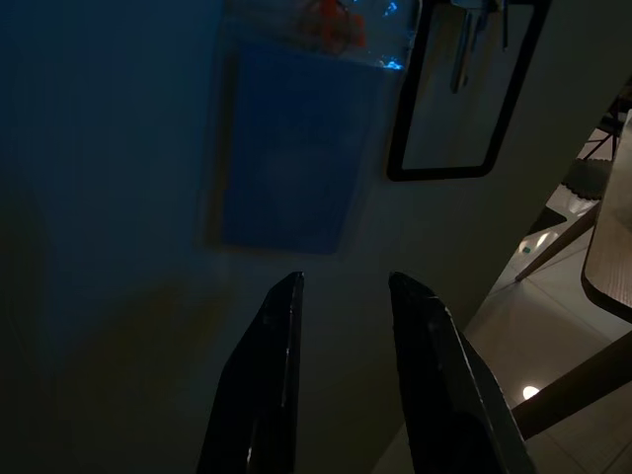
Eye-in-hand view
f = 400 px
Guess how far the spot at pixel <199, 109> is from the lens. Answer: 13.9 centimeters.
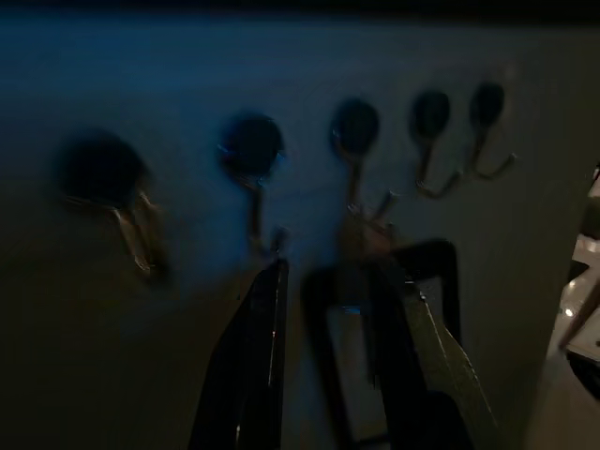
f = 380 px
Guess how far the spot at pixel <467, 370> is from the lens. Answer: 6.9 centimeters.
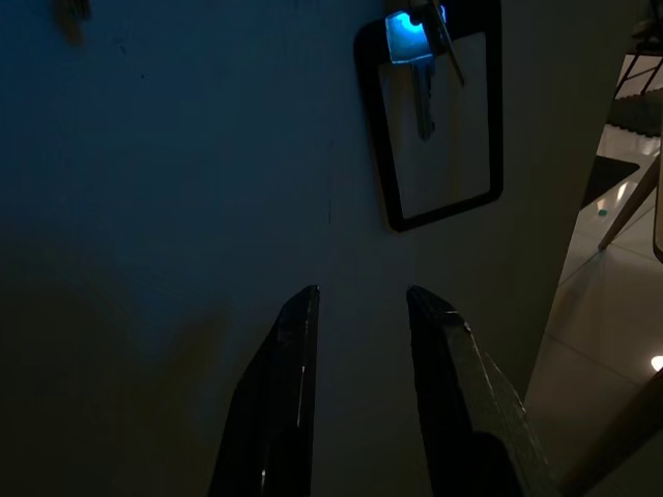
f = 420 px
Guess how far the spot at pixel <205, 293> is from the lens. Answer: 16.5 centimeters.
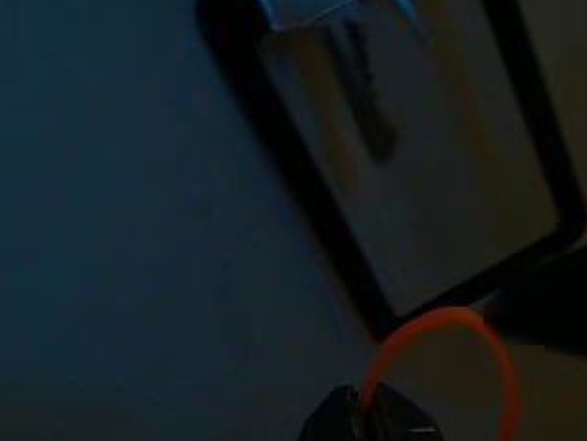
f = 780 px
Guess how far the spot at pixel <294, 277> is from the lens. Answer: 18.0 centimeters.
